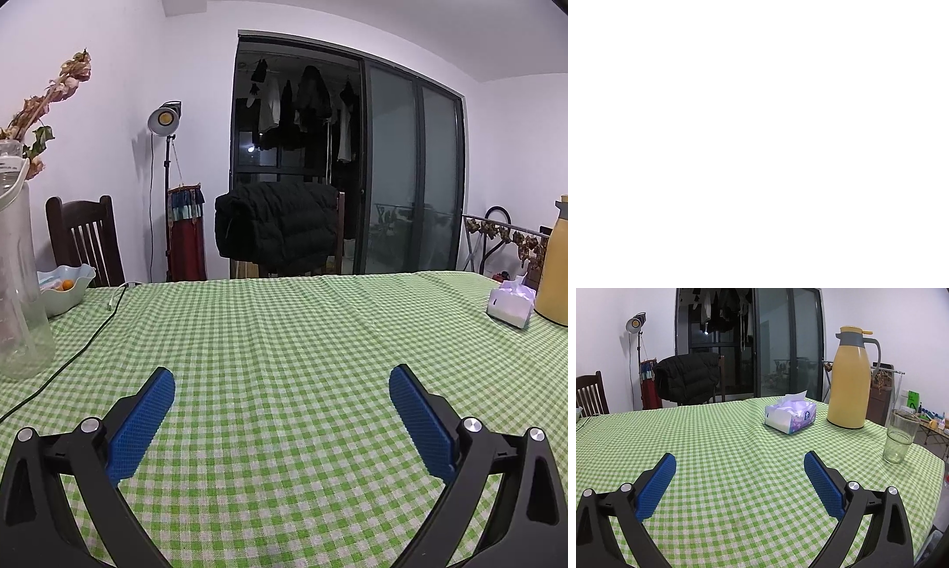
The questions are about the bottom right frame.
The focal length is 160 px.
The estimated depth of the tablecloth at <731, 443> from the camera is 36cm.
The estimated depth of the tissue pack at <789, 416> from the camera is 38cm.
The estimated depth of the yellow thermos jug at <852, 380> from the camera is 37cm.
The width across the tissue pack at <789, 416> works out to 10cm.
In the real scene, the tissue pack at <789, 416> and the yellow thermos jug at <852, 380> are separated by 22cm, point to point.
